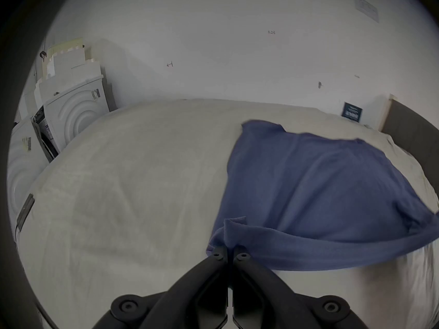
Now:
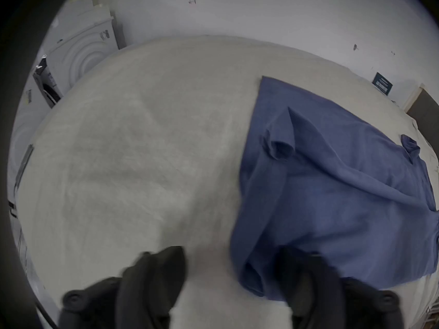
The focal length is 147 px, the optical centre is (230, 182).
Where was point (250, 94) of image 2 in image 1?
[203, 178]
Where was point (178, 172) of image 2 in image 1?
[148, 253]
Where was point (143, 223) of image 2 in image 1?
[128, 287]
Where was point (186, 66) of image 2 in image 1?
[157, 147]
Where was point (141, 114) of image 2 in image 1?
[122, 200]
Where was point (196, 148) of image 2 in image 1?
[160, 235]
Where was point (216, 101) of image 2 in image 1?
[175, 189]
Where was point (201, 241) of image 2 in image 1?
hidden
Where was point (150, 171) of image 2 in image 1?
[130, 251]
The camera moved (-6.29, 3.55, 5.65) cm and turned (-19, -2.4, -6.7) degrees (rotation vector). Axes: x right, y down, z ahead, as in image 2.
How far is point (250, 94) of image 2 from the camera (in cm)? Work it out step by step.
In image 1: (203, 178)
Lens distortion: too large to triangulate
Estimated depth ≈ 20.1 cm
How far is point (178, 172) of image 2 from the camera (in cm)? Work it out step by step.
In image 1: (148, 253)
Lens distortion: too large to triangulate
Estimated depth ≈ 13.8 cm
